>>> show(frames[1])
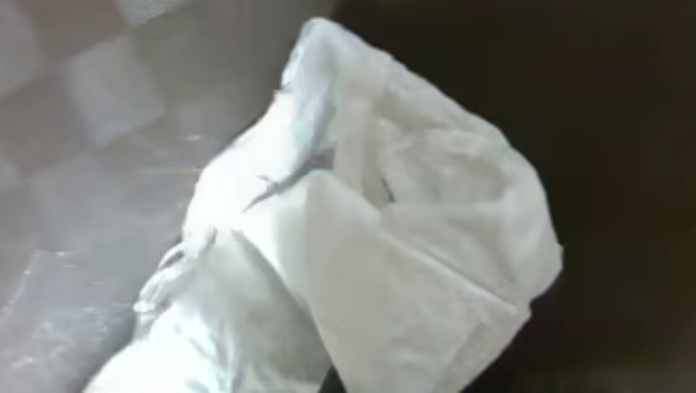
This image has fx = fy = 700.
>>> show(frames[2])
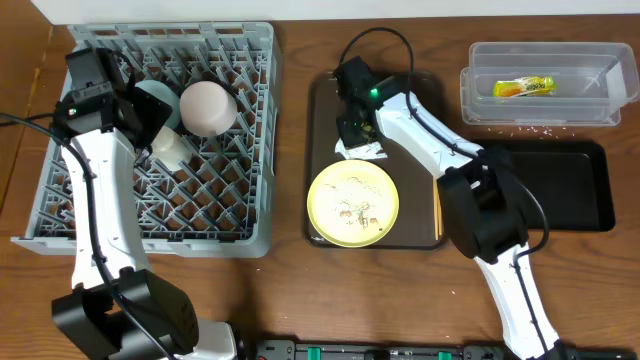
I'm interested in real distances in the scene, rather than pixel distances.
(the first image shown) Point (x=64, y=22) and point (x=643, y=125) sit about 0.082 m from each other.
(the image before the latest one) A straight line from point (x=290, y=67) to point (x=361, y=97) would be 0.012 m long.
